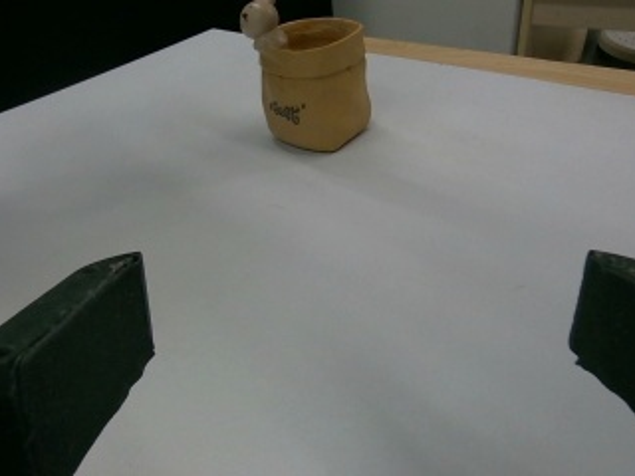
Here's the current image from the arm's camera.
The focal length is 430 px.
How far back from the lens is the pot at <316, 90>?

29.3 centimeters.

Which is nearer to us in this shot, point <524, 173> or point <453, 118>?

Point <524, 173>.

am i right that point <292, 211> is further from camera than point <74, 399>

Yep.

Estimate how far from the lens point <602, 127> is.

29.3 centimeters.

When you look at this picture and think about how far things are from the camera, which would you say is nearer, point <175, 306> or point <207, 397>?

Point <207, 397>.

